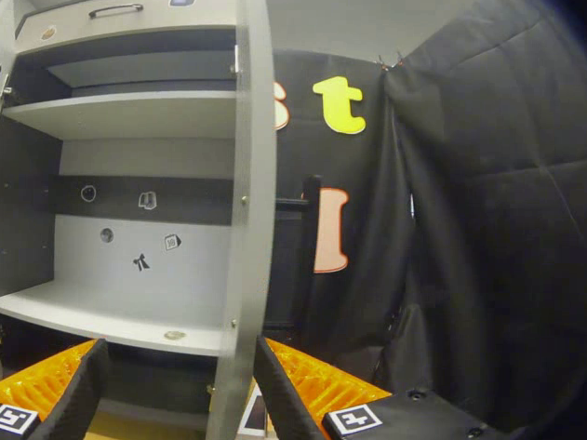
pixel (x=74, y=140) camera distance: 25in
the shoe cabinet at (x=131, y=155) camera distance: 27in
pixel (x=38, y=397) camera distance: 2in
pixel (x=112, y=313) camera distance: 20in
pixel (x=149, y=195) camera distance: 27in
